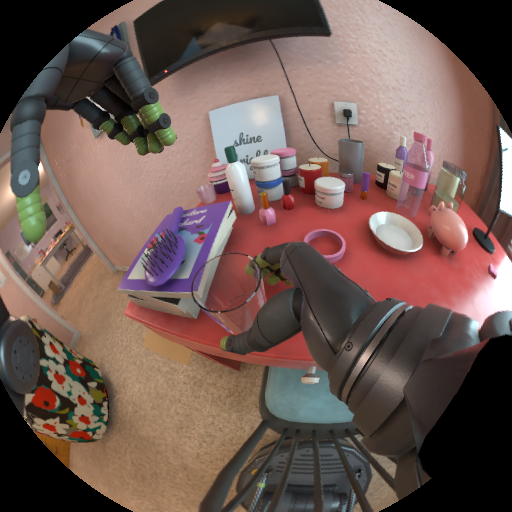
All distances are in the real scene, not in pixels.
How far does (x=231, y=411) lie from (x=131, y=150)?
4.771 ft

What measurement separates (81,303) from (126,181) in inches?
83.00

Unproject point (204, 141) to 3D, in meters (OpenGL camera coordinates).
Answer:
(-0.209, 0.464, -0.564)

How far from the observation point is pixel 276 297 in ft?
0.338

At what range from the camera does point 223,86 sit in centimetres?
38.6

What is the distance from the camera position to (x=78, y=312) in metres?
1.312

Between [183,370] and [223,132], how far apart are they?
1234 millimetres

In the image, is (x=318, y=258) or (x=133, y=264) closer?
(x=318, y=258)

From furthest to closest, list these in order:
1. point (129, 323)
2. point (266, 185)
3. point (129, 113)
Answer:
1. point (129, 323)
2. point (266, 185)
3. point (129, 113)

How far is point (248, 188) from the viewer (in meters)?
0.363

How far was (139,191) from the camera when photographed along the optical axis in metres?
0.797

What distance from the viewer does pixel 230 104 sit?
441 mm

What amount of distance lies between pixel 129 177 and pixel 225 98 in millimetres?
706

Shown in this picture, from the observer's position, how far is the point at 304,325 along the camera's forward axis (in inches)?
3.21

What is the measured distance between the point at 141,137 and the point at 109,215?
143.0cm

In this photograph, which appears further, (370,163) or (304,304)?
(370,163)

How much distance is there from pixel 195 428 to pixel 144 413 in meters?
0.393

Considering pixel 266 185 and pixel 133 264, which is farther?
pixel 266 185

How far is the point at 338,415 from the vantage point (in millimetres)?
248

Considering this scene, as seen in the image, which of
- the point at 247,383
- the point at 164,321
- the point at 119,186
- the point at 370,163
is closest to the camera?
the point at 164,321

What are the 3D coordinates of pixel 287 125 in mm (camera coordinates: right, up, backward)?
(111, 460, -473)

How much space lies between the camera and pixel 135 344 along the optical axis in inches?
38.24

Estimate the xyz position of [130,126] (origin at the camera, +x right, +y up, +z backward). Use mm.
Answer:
(-110, 114, -90)
